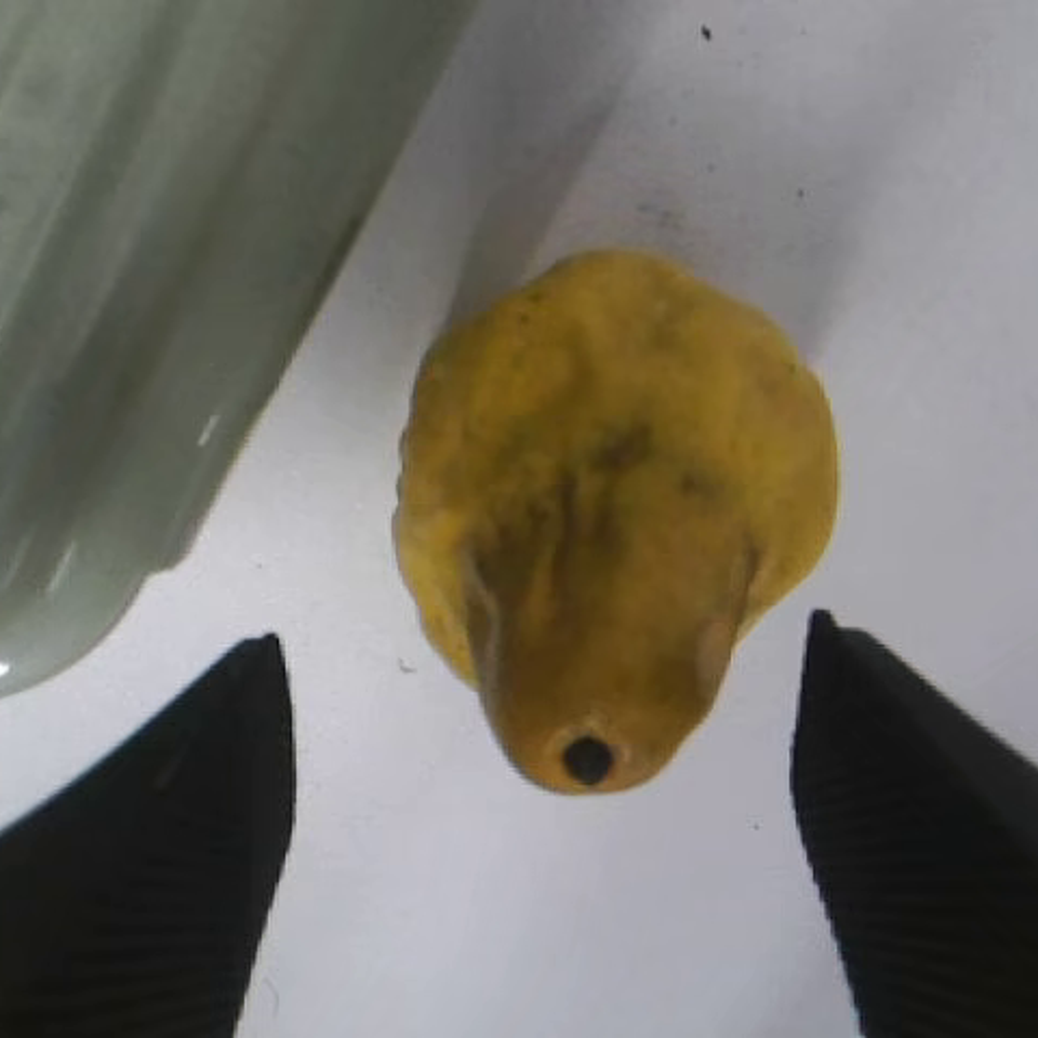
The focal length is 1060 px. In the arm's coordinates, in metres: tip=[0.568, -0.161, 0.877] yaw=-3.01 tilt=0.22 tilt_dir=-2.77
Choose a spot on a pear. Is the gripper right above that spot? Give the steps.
Pear: at (610, 496)
Spot straight below the gripper: (550, 702)
Offset right in the picture ≈ 0.011 m
Offset up in the picture ≈ 0.018 m
Picture right, in the arm's axes = (cos(yaw), sin(yaw)) = (cos(-3.01), sin(-3.01)) = (-0.991, -0.131)
Picture up, in the arm's axes = (-sin(yaw), cos(yaw)) = (0.131, -0.991)
Move = offset right × picture right + offset up × picture up = 0.011 × (-0.991, -0.131) + 0.018 × (0.131, -0.991) = (-0.009, -0.019) m
Goal = tip + move = (0.568, -0.161) + (-0.009, -0.019) = (0.559, -0.180) m
Distance to move = √((-0.009)² + (-0.019)²) = 0.021 m
Lined up (within 0.02 m)? 0.021 ≥ 0.02, so no
